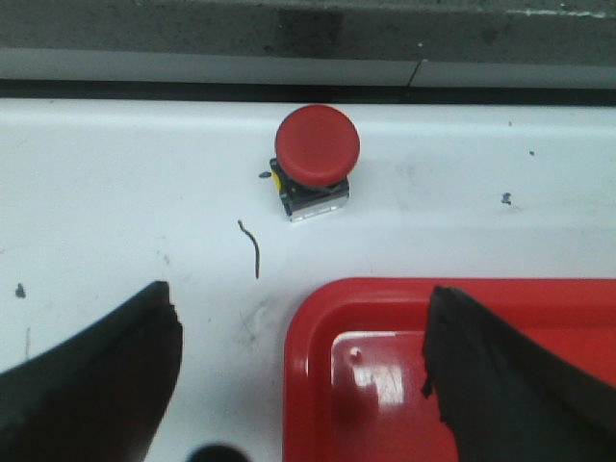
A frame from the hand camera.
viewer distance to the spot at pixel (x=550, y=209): 0.286 m.
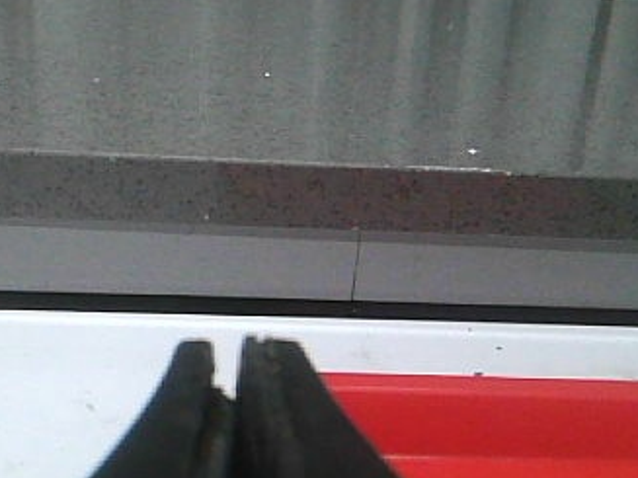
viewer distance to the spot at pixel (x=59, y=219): 0.519 m.
